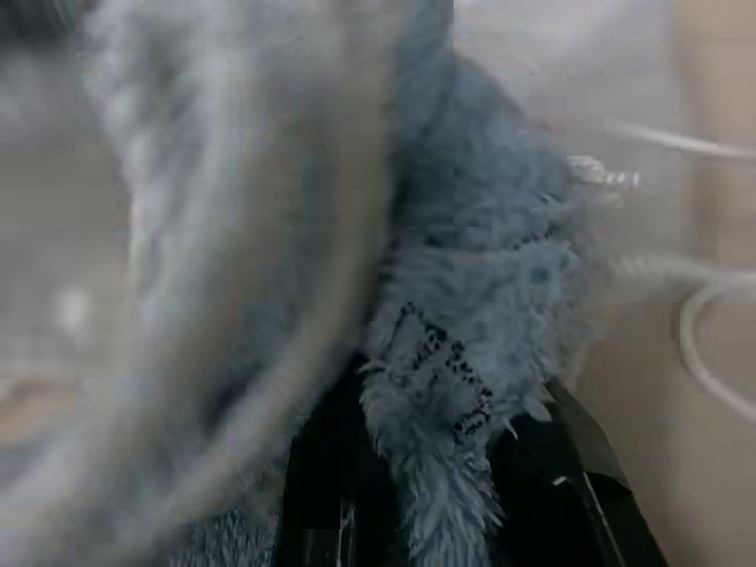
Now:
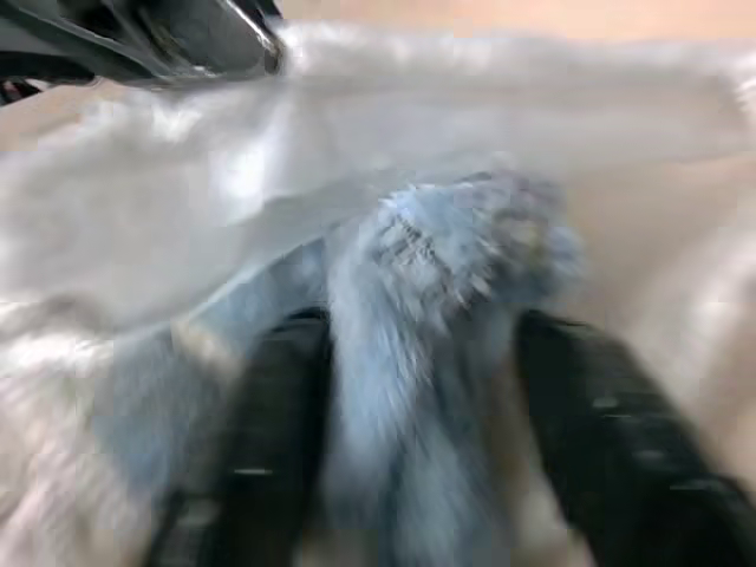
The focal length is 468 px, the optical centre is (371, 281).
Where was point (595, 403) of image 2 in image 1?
on the gripper
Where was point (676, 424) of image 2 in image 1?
on the gripper
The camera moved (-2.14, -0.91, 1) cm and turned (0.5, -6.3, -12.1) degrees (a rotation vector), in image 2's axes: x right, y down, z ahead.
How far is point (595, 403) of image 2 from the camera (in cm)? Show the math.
In image 1: it moves with the camera, so can't triangulate
Estimated depth ~ 6.6 cm
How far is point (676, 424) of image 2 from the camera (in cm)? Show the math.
In image 1: it moves with the camera, so can't triangulate
Estimated depth ~ 6.3 cm
